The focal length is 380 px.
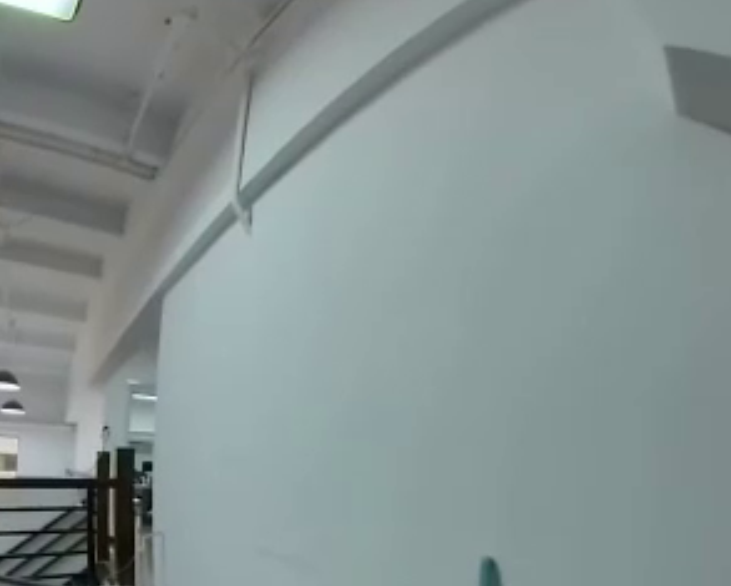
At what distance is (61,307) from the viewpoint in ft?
14.336

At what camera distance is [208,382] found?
1.259 metres

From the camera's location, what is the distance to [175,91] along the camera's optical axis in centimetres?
224.8

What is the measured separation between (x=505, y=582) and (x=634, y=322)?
15.95 inches

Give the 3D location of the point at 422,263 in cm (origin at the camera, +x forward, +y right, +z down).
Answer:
(73.6, 10.8, -5.8)

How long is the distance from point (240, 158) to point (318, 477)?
3.828 feet

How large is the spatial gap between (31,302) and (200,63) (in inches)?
166.43

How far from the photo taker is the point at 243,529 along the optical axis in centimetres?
88.3

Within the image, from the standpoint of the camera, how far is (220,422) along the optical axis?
44.01 inches

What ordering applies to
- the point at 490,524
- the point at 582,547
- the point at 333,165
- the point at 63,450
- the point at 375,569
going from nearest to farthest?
1. the point at 582,547
2. the point at 490,524
3. the point at 375,569
4. the point at 333,165
5. the point at 63,450

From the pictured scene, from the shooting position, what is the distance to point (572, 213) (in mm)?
562

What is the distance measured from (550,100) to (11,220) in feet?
13.869

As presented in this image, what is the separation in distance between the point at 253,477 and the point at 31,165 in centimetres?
332.7

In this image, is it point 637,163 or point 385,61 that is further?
point 385,61

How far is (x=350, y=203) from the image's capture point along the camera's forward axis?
3.113ft

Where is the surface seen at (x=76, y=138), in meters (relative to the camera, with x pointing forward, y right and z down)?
(2.119, -1.813, -1.125)

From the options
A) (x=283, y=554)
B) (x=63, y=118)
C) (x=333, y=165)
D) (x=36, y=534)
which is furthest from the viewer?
(x=36, y=534)

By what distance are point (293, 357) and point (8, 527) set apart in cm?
372.7

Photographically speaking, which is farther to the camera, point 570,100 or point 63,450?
point 63,450

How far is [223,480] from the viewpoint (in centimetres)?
102.2

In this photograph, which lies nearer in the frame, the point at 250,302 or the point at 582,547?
the point at 582,547

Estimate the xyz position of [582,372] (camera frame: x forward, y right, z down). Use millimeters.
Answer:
(478, 298, 94)

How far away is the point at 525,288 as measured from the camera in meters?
0.579
